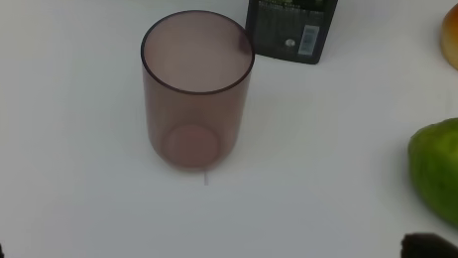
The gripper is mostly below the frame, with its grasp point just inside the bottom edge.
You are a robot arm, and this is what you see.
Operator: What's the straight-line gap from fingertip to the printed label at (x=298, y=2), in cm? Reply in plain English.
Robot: The gap from the gripper tips to the printed label at (x=298, y=2) is around 33.8 centimeters.
